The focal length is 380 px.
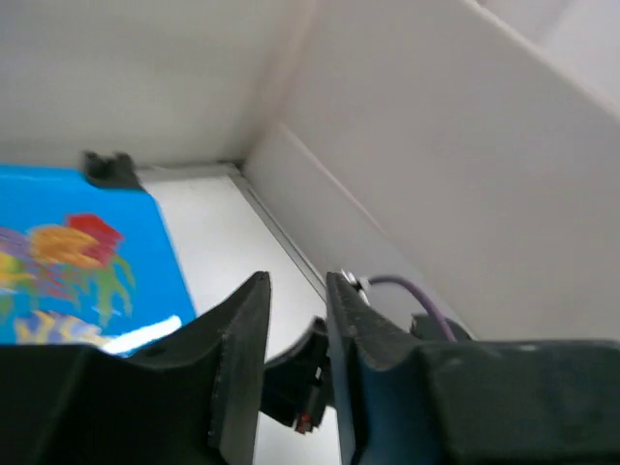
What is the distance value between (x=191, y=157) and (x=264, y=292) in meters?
0.788

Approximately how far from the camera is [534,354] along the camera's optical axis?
1.31 inches

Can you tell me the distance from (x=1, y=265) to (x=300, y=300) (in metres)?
0.516

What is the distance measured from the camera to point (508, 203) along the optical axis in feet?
1.994

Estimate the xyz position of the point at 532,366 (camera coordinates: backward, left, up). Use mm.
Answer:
(-33, -19, -11)

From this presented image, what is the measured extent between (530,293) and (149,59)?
0.724 m

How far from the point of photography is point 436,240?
0.696 metres

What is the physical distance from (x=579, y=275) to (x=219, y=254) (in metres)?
0.597

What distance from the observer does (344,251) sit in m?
0.823

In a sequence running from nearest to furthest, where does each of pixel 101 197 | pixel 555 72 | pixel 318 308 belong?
pixel 101 197 < pixel 555 72 < pixel 318 308

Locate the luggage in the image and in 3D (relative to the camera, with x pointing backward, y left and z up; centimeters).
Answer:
(77, 253), at (-32.7, 20.4, -1.3)

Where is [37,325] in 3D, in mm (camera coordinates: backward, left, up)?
(-274, 201, -64)

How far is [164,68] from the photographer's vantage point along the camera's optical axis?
2.090ft

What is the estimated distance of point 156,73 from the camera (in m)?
0.634

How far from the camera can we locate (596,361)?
0.033 meters

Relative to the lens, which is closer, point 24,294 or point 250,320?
point 250,320

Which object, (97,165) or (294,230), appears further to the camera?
(294,230)

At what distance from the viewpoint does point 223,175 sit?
889 mm
